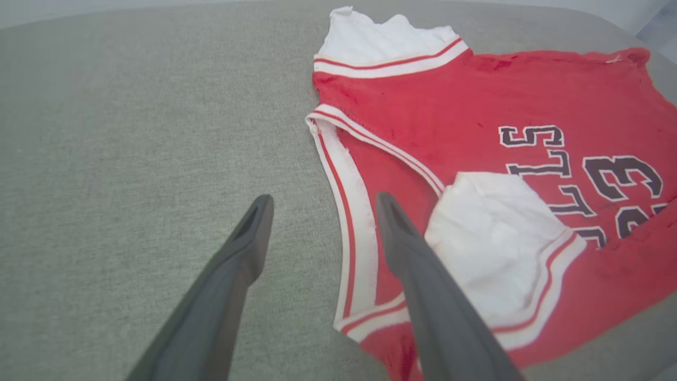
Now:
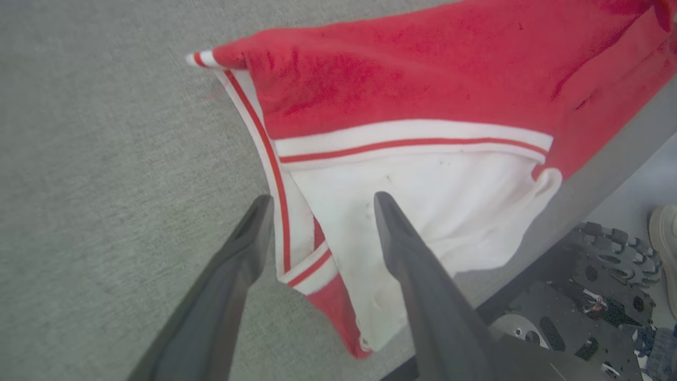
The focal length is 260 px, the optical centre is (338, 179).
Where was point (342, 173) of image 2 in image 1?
hidden
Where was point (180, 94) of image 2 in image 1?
[292, 161]
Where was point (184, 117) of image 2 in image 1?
[291, 177]
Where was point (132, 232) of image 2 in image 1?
hidden
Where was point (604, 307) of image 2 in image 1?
out of view
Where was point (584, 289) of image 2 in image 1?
out of view
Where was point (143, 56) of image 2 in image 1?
[273, 129]
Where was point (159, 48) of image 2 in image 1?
[286, 126]
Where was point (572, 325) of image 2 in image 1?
out of view
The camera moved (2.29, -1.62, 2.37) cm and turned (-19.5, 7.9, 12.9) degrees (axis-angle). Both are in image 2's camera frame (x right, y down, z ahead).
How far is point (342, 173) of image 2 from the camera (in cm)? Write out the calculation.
In image 1: hidden, so can't triangulate
Estimated depth ≈ 14.7 cm
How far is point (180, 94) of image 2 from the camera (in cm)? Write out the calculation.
In image 1: (292, 161)
Lens distortion: small
With the camera's turn undone = (292, 161) rotated by (19.5, -7.9, -12.9) degrees = (234, 81)
Shift in x = 234 - 180 = 54 px
Pixels from centre = 234 - 338 = -104 px
Depth = (focal length · move right - pixels from centre · move ahead) / shift = (260 · 2.29 - (-104) · 2.37) / 54 = (595.4 - (-246.48)) / 54 = 841.88 / 54 = 15.6 cm
